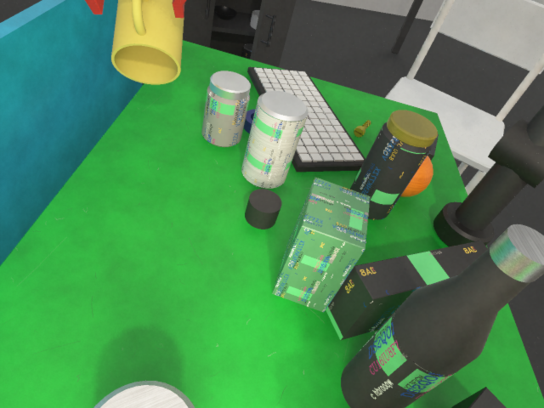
Tell me the distance from the viewpoint to the box at (393, 286). Answer in a sentence.
Looking through the camera, the box at (393, 286) is about 0.367 m away.
I need to know which is nearer the camera, the jar at (393, 161) or the point at (316, 69). Answer in a sentence.
Looking at the jar at (393, 161) and the point at (316, 69), the camera sits closer to the jar at (393, 161).
What's the distance from my viewpoint to the cylinder at (263, 208)? Answer in a sentence.
The cylinder at (263, 208) is at a depth of 0.475 m.
What's nearer the camera in this picture, the point at (22, 378) or the point at (150, 270)? Answer in a sentence.
Looking at the point at (22, 378) and the point at (150, 270), the camera sits closer to the point at (22, 378).
Out of the point at (146, 358) and the point at (385, 195), which one is the farther away? Answer in a sentence.
Between the point at (146, 358) and the point at (385, 195), the one lying at greater depth is the point at (385, 195).
